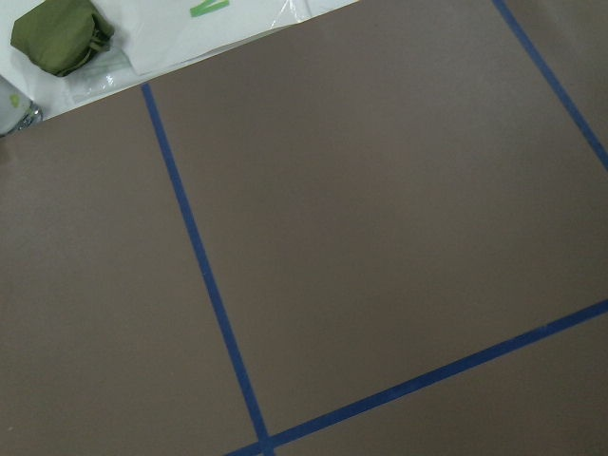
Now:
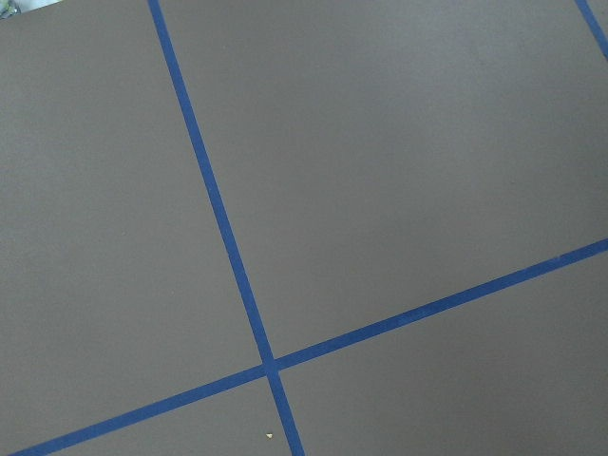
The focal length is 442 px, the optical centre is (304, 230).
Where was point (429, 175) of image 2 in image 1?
[411, 249]
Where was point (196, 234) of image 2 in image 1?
[193, 316]
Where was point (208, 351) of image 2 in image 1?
[206, 431]
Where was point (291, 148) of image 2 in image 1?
[279, 231]
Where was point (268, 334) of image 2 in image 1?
[262, 413]
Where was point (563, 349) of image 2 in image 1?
[555, 419]
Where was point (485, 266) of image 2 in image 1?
[471, 337]
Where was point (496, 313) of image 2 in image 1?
[484, 384]
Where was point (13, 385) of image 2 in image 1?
out of view
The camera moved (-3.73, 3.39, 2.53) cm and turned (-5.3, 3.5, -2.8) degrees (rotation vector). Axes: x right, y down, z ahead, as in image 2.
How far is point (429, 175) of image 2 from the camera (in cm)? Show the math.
Match in image 1: (411, 249)
Lens distortion: small
With the camera's turn undone = (411, 249) rotated by (5.3, -3.5, 2.8) degrees = (383, 213)
Disparity in x = 383 - 429 = -46 px
Pixels from centre = 383 - 304 = 79 px
Depth = (focal length · move right - pixels from centre · move ahead) / disparity = (442 · (-3.73) - 79 · 2.53) / (-46) = (-1648.66 - 199.87) / (-46) = -1848.53 / (-46) = 40.2 cm
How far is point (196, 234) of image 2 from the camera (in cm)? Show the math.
Match in image 1: (193, 316)
Lens distortion: small
With the camera's turn undone = (193, 316) rotated by (5.3, -3.5, 2.8) degrees = (162, 269)
Disparity in y = 269 - 234 = 35 px
Pixels from centre = 269 - 230 = 39 px
Depth = (focal length · move down - pixels from centre · move ahead) / disparity = (442 · 3.39 - 39 · 2.53) / 35 = (1498.38 - 98.67) / 35 = 1399.71 / 35 = 40.0 cm
